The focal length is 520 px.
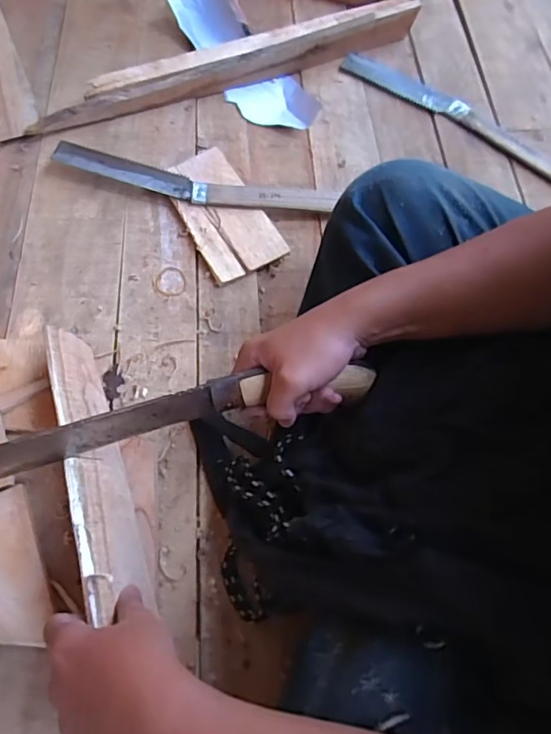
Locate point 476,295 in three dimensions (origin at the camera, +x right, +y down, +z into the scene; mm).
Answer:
(138, -58, 397)

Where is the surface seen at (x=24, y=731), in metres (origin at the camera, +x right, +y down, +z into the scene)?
(-0.209, 0.285, 0.459)

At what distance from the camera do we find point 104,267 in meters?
0.58

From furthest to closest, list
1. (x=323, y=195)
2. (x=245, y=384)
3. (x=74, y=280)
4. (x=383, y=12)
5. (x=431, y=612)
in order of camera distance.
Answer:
(x=383, y=12)
(x=323, y=195)
(x=74, y=280)
(x=245, y=384)
(x=431, y=612)

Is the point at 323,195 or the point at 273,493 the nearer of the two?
the point at 273,493

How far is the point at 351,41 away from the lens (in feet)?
2.40

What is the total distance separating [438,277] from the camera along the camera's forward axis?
15.66 inches

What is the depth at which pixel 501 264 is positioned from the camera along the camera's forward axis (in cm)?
38.9

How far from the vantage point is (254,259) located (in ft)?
2.02

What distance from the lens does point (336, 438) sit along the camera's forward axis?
0.46 meters

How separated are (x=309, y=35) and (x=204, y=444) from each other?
58.8 cm

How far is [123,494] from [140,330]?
18.3 centimetres

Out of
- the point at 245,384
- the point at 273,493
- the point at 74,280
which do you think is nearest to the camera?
the point at 245,384

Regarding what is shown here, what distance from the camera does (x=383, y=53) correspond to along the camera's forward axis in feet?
2.53

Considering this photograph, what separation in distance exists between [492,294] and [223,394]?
20.7 cm

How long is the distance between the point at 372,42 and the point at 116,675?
0.84 meters

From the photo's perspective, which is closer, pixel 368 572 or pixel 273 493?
pixel 368 572

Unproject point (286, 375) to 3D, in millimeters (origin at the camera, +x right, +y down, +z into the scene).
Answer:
(4, 0, 396)

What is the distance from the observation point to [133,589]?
42.6cm

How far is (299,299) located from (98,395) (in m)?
0.26

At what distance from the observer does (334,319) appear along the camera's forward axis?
1.322 ft

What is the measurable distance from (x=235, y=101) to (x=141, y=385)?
435 millimetres

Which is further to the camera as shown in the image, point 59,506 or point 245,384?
point 59,506
